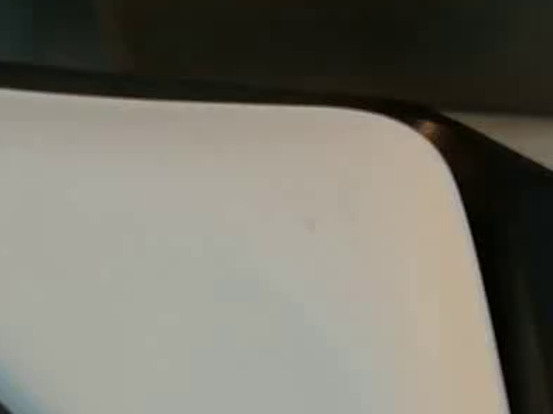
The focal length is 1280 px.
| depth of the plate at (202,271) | 35.1 centimetres |
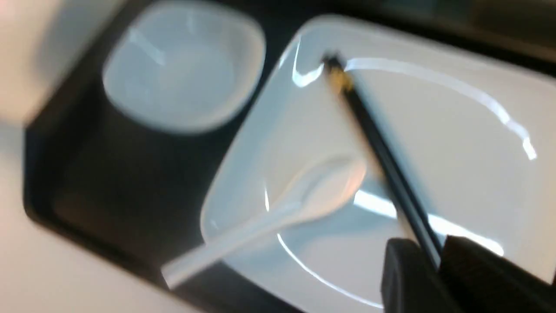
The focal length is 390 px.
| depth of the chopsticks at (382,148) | 31.0 centimetres |
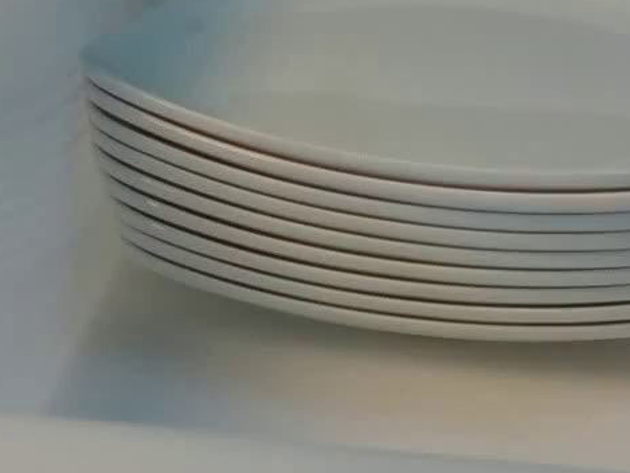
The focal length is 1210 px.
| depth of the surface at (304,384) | 41.0 centimetres |
